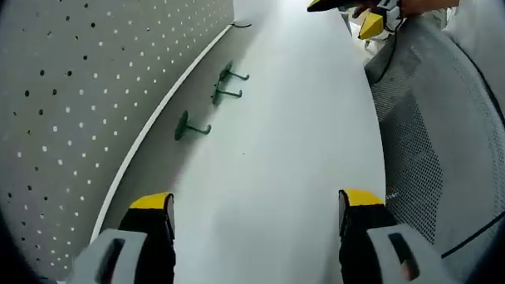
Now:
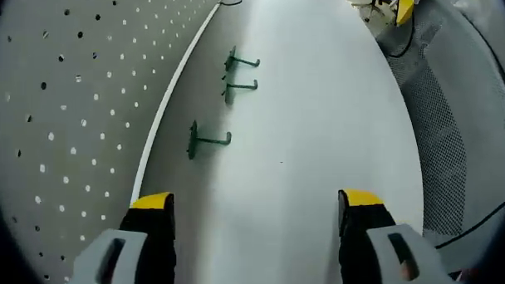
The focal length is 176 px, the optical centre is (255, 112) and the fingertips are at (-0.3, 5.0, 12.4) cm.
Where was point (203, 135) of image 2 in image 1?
[191, 123]
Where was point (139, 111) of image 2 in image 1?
[136, 110]
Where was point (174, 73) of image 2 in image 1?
[173, 85]
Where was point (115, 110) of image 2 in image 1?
[118, 104]
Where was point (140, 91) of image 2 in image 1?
[141, 94]
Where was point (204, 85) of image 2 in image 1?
[200, 91]
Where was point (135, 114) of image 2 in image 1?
[133, 112]
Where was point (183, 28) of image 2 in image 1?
[193, 42]
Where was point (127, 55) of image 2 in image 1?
[135, 63]
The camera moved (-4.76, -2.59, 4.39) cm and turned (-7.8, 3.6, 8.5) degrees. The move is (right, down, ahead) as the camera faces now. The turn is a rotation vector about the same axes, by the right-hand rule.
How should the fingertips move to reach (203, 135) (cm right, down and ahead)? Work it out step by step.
In image 1: (191, 123)
Lens distortion: too large to triangulate
Depth by eye ≈ 19.5 cm
Right of the camera = (x − centre x) × depth / focal length = (203 − 255) × 19.5 / 176 = -5.8 cm
Down from the camera = (y − centre y) × depth / focal length = (135 − 112) × 19.5 / 176 = 2.5 cm
From the fingertips = (right, down, depth) − fingertips = (-5.8, 2.5, 19.5) − (-0.3, 5.0, 12.4) = (-5.5, -2.5, 7.1) cm
Between the fingers? no
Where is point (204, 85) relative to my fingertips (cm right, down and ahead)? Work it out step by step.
In image 1: (200, 91)
Lens distortion: small
With the camera's turn undone = (200, 91) rotated by (7.8, -3.6, -8.5) degrees = (182, 75)
Parallax in x = 182 − 204 = -22 px
Pixels from centre = 182 − 255 = -73 px
Depth = (focal length × move right − pixels from centre × move ahead) / parallax = (176 × (-4.76) − (-73) × 4.39) / (-22) = (-837.76 − (-320.47)) / (-22) = -517.29 / (-22) = 23.5 cm
Right of the camera ≈ -7.0 cm
Down from the camera ≈ -3.7 cm
From the fingertips = (right, down, depth) − fingertips = (-7.0, -3.7, 23.5) − (-0.3, 5.0, 12.4) = (-6.7, -8.7, 11.1) cm
Between the fingers? no
